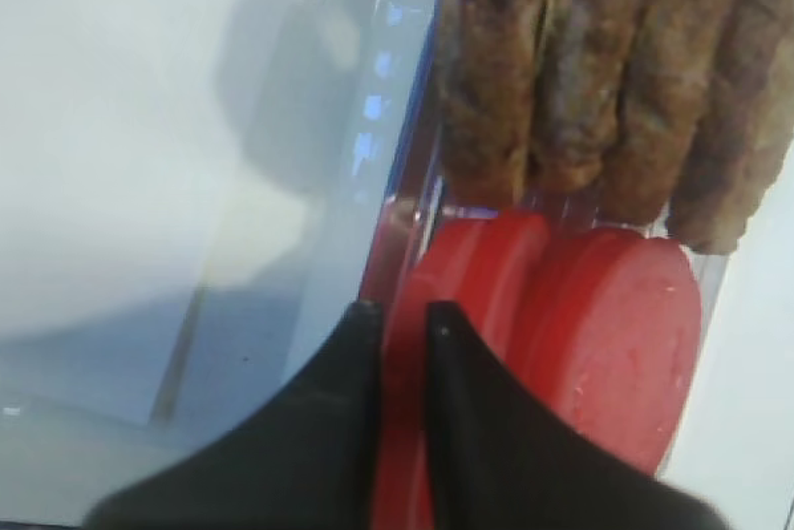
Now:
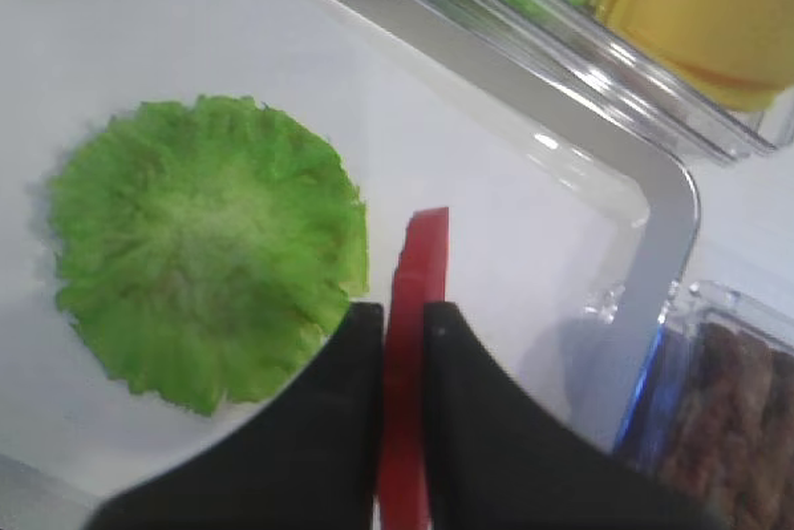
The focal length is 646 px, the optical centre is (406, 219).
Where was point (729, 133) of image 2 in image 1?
out of view
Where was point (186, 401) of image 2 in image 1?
out of view
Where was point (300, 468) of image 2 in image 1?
on the gripper
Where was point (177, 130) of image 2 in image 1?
out of view
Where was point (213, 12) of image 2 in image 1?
out of view
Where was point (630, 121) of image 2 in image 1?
out of view
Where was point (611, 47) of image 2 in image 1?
out of view
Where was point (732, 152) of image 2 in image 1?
out of view
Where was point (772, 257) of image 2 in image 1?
out of view
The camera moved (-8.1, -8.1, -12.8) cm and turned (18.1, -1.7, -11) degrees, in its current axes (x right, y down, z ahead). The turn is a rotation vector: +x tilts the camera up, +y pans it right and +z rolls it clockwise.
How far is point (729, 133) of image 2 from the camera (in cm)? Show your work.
Same point in image 1: out of view, so can't triangulate
Depth ≈ 27.9 cm
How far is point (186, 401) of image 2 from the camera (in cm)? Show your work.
Same point in image 1: out of view, so can't triangulate
Depth ≈ 24.2 cm
